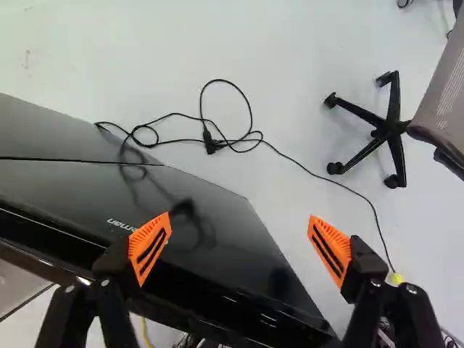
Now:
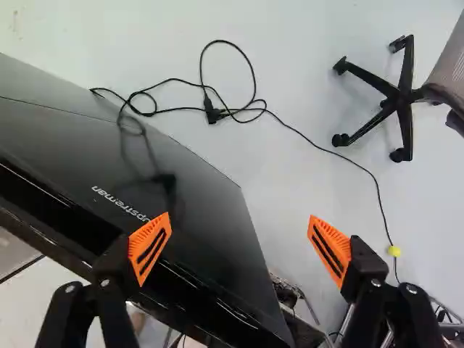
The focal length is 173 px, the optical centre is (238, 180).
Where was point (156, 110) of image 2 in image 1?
[158, 142]
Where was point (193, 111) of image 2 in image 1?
[193, 142]
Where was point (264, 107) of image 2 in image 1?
[260, 138]
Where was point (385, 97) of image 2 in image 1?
[375, 128]
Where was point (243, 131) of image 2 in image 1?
[242, 160]
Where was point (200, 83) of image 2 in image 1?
[200, 116]
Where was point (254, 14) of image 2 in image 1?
[249, 56]
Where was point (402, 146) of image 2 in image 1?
[395, 173]
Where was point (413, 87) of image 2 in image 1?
[401, 119]
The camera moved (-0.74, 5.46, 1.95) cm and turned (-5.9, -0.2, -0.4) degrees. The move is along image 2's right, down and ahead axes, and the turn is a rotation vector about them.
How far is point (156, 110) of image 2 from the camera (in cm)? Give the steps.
In image 1: (158, 142)
Lens distortion: small
Corrected for the turn = (158, 142) rotated by (5.9, 0.2, 0.4) degrees = (157, 122)
Shift in y = 122 − 110 = 12 px
Pixels from centre = 122 − 180 = -58 px
Depth = (focal length × move down − pixels from centre × move ahead) / shift = (173 × 5.46 − (-58) × 1.95) / 12 = (944.58 − (-113.1)) / 12 = 1057.68 / 12 = 88.1 cm
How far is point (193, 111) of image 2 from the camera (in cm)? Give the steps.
In image 1: (193, 142)
Lens distortion: small
Corrected for the turn = (193, 142) rotated by (5.9, 0.2, 0.4) degrees = (193, 123)
Shift in y = 123 − 111 = 12 px
Pixels from centre = 123 − 180 = -57 px
Depth = (focal length × move down − pixels from centre × move ahead) / shift = (173 × 5.46 − (-57) × 1.95) / 12 = (944.58 − (-111.15)) / 12 = 1055.73 / 12 = 88.0 cm
